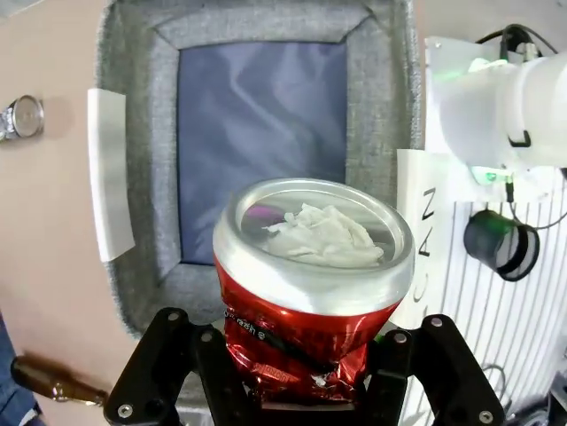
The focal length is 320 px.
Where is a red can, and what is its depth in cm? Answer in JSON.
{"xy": [302, 323], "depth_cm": 8.4}
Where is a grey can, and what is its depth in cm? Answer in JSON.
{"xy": [22, 117], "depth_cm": 26.3}
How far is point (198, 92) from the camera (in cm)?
27.8
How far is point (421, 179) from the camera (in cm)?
19.2
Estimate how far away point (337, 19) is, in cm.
24.0
